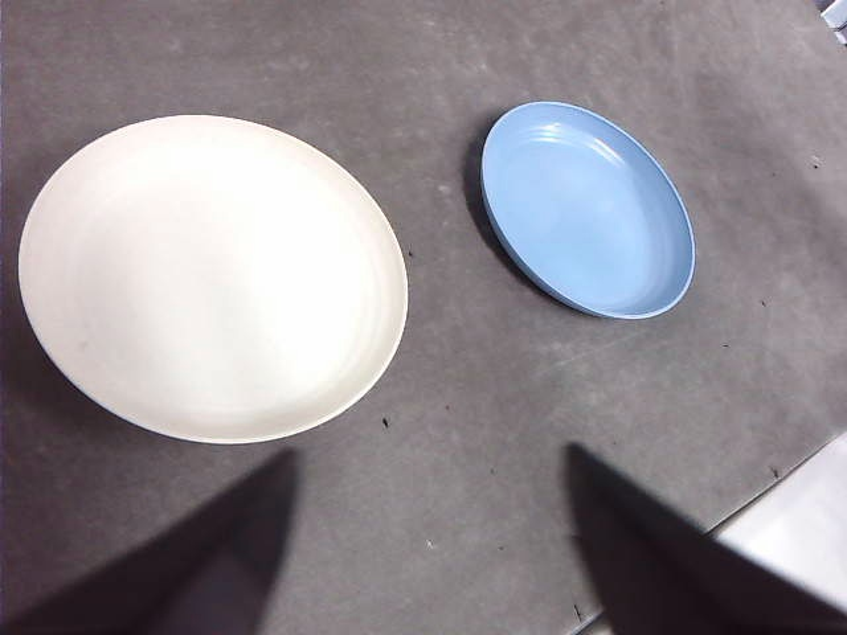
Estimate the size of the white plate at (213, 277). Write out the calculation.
Physical size ~ 20.3 cm
Opposite edges: (20, 279), (405, 279)
Apparent size = 405 - 20 = 385 px
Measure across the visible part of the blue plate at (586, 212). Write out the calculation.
Physical size ~ 20.0 cm
Opposite edges: (496, 122), (676, 302)
Apparent size = sqrt((676 - 496)**2 + (302 - 122)**2) = 255 px
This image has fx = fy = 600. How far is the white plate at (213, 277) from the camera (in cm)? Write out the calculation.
Distance from the camera = focal length * physical size / apparent size = 600 * 20.3 / 385 = 31.6 cm
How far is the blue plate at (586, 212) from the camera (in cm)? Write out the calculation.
Distance from the camera = focal length * physical size / apparent size = 600 * 20.0 / 255 = 47.1 cm
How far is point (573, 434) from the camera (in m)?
0.408
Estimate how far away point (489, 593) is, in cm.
34.0
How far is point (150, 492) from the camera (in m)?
0.293
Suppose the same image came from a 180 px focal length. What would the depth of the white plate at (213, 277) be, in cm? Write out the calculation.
Distance from the camera = focal length * physical size / apparent size = 180 * 20.3 / 385 = 9.5 cm
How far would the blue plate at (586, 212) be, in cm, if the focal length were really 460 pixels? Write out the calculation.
Distance from the camera = focal length * physical size / apparent size = 460 * 20.0 / 255 = 36.1 cm
